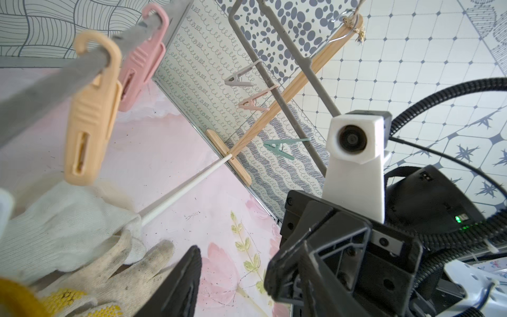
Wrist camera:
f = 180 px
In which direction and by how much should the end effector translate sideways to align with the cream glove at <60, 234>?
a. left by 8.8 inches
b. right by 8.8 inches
a.
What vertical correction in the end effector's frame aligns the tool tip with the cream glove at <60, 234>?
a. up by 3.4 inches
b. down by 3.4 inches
b.
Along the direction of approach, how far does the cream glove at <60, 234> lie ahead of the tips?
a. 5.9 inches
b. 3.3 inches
b.
